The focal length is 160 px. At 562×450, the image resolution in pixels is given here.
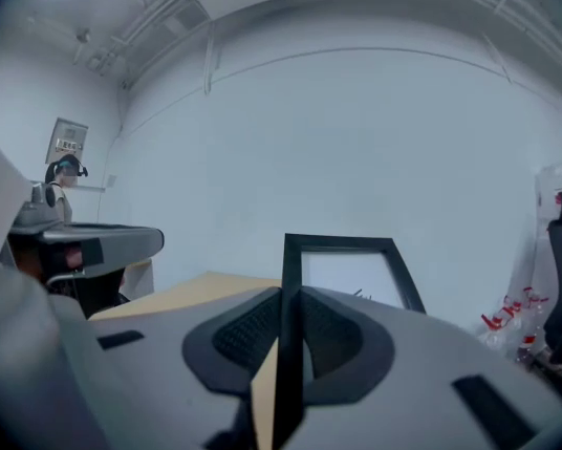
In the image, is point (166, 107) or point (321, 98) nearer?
point (321, 98)

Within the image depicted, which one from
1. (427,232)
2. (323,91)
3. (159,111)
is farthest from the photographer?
(159,111)

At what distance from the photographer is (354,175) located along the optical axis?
24.33 inches

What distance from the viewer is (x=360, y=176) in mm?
611

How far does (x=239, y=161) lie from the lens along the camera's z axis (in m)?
0.776

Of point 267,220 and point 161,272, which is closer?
point 267,220

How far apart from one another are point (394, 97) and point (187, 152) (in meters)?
1.238

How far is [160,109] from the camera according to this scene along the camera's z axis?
996 millimetres

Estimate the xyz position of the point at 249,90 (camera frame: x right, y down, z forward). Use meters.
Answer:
(-0.200, -0.782, 0.742)

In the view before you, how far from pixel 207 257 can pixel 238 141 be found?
0.672 m

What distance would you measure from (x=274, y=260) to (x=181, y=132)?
3.461 feet

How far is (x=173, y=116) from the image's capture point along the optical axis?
3.084 ft

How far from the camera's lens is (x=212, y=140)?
82.7cm

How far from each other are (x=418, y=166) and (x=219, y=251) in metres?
1.066

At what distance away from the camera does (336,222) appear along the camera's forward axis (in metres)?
0.654

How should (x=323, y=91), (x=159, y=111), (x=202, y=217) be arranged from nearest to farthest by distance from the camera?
(x=323, y=91) → (x=202, y=217) → (x=159, y=111)

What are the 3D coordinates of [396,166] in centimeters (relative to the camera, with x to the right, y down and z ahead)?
(50.2, -24.9, 55.9)

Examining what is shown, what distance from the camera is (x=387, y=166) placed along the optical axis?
0.572m

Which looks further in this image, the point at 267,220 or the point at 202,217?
the point at 202,217

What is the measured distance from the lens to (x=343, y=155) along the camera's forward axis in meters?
0.626

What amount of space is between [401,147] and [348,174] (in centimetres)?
28.2

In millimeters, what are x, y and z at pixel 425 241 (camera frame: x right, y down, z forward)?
(624, 86, 540)

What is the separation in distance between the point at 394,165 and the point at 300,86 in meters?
0.626
